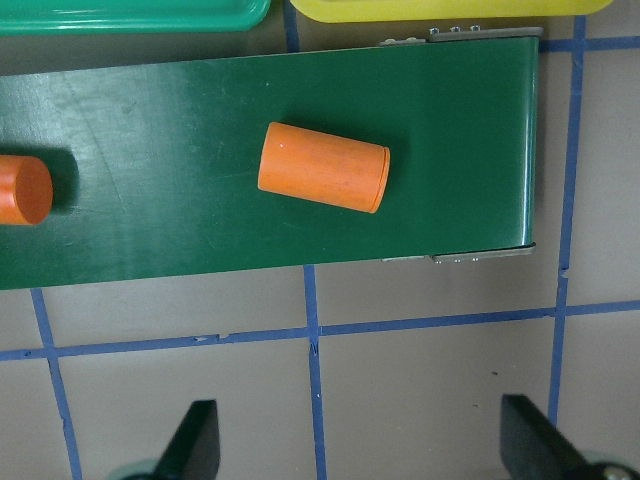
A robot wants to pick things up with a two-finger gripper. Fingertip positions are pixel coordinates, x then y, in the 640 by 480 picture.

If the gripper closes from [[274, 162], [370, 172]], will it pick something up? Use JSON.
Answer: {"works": false, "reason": "too_narrow"}

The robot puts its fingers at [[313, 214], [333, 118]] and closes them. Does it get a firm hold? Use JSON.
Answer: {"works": true}

